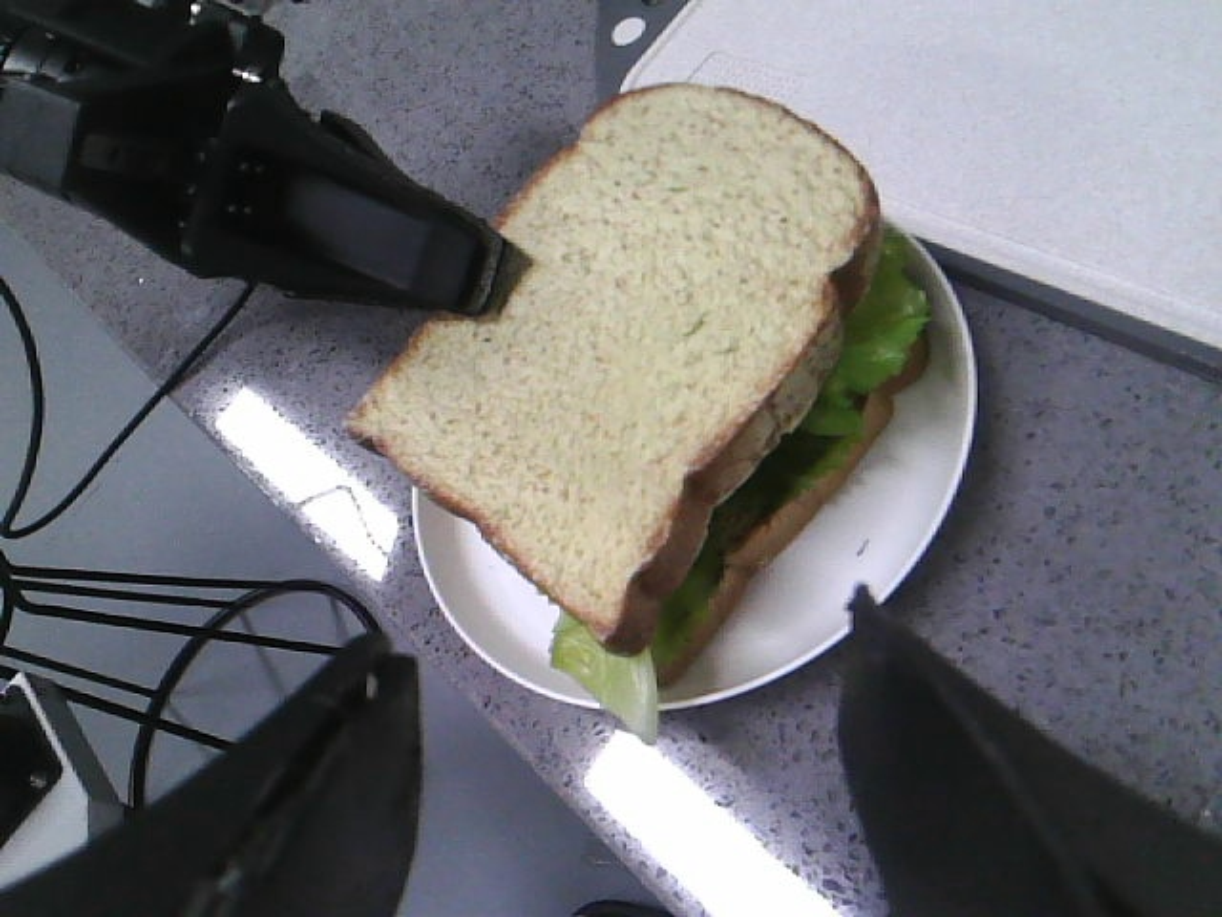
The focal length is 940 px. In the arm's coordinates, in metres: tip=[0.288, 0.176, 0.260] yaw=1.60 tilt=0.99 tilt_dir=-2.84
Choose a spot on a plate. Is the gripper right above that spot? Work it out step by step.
Plate: pixel (881, 524)
Where the gripper would land: (868, 872)
Offset right in the image ≈ 0.020 m
Offset up in the image ≈ 0.084 m
Image right, in the arm's axes = (cos(yaw), sin(yaw)) = (cos(1.60), sin(1.60)) = (-0.029, 1.000)
Image up, in the arm's axes = (-sin(yaw), cos(yaw)) = (-1.000, -0.029)
Move = offset right × image right + offset up × image up = 0.020 × (-0.029, 1.000) + 0.084 × (-1.000, -0.029) = (-0.085, 0.018) m
Goal = tip + move = (0.288, 0.176) + (-0.085, 0.018) = (0.203, 0.194) m
Distance to move = √((-0.085)² + 0.018²) = 0.087 m
Lined up (within 0.02 m)? 0.087 ≥ 0.02, so no
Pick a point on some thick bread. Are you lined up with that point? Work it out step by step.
Thick bread: pixel (697, 237)
Where the gripper would land: (868, 872)
Offset right in the image ≈ -0.004 m
Offset up in the image ≈ 0.139 m
Image right, in the arm's axes = (cos(yaw), sin(yaw)) = (cos(1.60), sin(1.60)) = (-0.029, 1.000)
Image up, in the arm's axes = (-sin(yaw), cos(yaw)) = (-1.000, -0.029)
Move = offset right × image right + offset up × image up = -0.004 × (-0.029, 1.000) + 0.139 × (-1.000, -0.029) = (-0.139, -0.008) m
Goal = tip + move = (0.288, 0.176) + (-0.139, -0.008) = (0.149, 0.168) m
Distance to move = √((-0.139)² + (-0.008)²) = 0.139 m
Lined up (within 0.02 m)? 0.139 ≥ 0.02, so no
